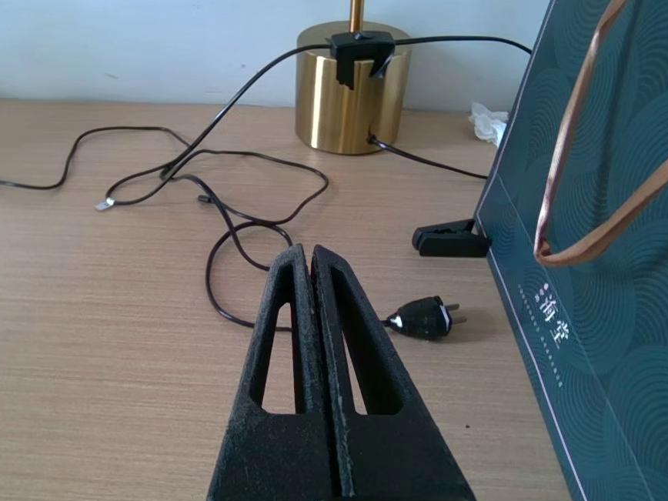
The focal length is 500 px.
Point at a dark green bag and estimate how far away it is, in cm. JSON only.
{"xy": [642, 308], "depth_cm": 24.4}
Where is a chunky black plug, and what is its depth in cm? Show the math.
Location: (425, 318)
Opposite edges: (418, 299), (430, 340)
Size in pixels = √((430 − 418)² + (340 − 299)²) = 43 px
Real size ≈ 3.1 cm
Distance = focal length × real size / size in pixels = 500 × 3.1 / 43 = 36.0 cm
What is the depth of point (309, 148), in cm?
56.9
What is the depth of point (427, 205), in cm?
49.2
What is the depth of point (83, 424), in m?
0.324
